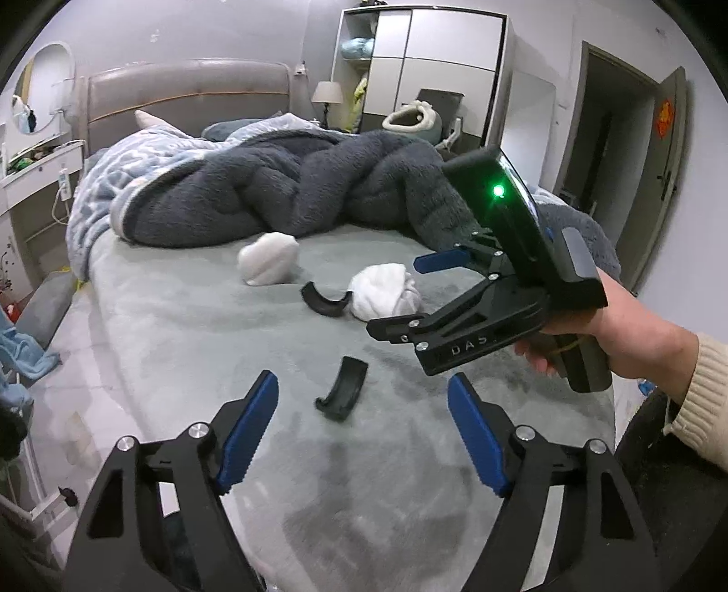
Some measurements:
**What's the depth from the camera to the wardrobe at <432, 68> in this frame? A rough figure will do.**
around 1579 mm

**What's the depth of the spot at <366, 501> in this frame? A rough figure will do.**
around 142 mm

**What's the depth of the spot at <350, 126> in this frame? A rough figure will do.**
around 2312 mm

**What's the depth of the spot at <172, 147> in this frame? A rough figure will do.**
around 641 mm

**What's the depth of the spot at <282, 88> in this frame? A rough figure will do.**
around 1579 mm

